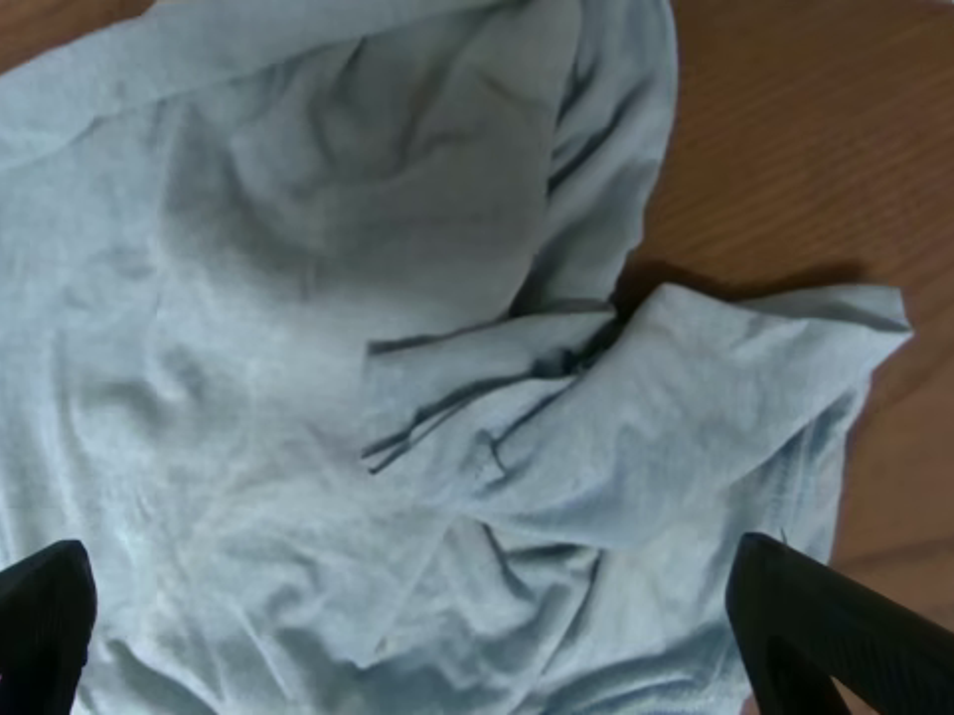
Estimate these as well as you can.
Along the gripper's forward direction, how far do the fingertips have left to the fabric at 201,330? 0.146 meters.
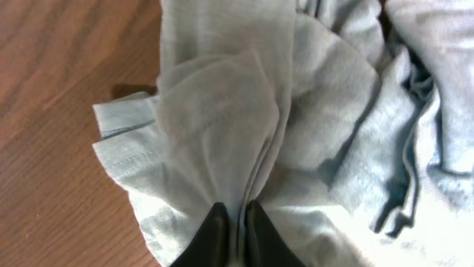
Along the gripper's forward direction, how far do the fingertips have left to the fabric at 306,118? 0.036 meters.
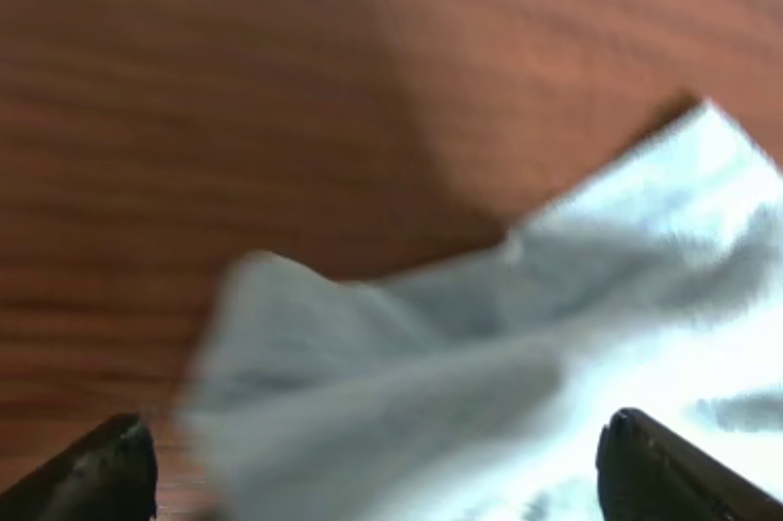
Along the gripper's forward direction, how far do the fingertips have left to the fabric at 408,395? 0.035 meters.
